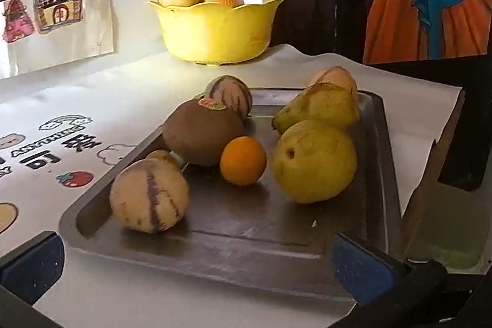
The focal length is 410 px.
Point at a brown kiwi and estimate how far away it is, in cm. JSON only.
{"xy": [203, 134], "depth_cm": 30.9}
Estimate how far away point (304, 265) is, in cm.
20.7
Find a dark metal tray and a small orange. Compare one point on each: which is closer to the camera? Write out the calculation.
Dark metal tray: at (247, 241), depth ≈ 23.9 cm
Small orange: at (243, 161), depth ≈ 28.6 cm
Compare the depths: 23.9 < 28.6
Closer: dark metal tray
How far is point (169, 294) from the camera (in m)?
0.20
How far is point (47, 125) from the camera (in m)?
0.43
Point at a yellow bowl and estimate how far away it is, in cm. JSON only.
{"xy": [217, 32], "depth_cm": 56.3}
